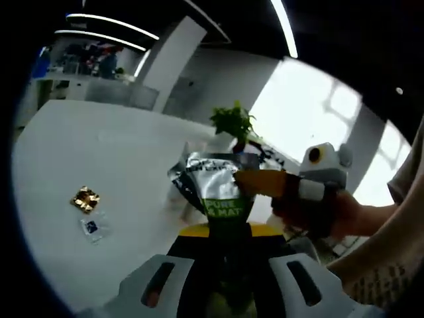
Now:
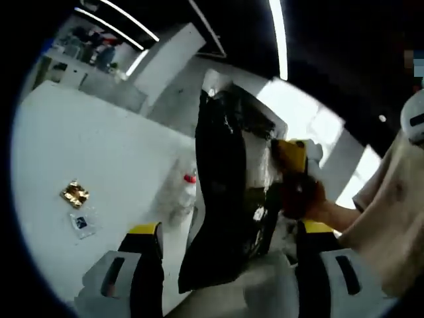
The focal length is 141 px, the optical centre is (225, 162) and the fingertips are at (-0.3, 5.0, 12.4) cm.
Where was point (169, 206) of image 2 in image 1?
[184, 201]
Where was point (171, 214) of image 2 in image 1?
[187, 210]
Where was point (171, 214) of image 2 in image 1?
[186, 209]
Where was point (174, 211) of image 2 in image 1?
[189, 206]
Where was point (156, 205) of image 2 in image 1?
[169, 201]
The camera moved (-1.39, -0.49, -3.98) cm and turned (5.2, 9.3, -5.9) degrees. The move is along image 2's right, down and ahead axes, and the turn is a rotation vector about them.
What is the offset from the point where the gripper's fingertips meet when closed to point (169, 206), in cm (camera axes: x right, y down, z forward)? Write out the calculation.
Same point in image 1: (184, 201)
Lens distortion: too large to triangulate
Estimated depth ≈ 34.1 cm
Right of the camera ≈ -14.8 cm
Down from the camera ≈ 11.5 cm
Offset = (right, down, depth) - fingertips = (-14.8, 11.5, 34.1) - (-0.3, 5.0, 12.4) = (-14.5, 6.5, 21.7) cm
Between the fingers? no
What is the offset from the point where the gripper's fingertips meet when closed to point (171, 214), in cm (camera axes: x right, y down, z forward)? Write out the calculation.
Same point in image 1: (187, 210)
Lens distortion: too large to triangulate
Estimated depth ≈ 30.7 cm
Right of the camera ≈ -13.0 cm
Down from the camera ≈ 12.6 cm
Offset = (right, down, depth) - fingertips = (-13.0, 12.6, 30.7) - (-0.3, 5.0, 12.4) = (-12.7, 7.6, 18.3) cm
Between the fingers? no
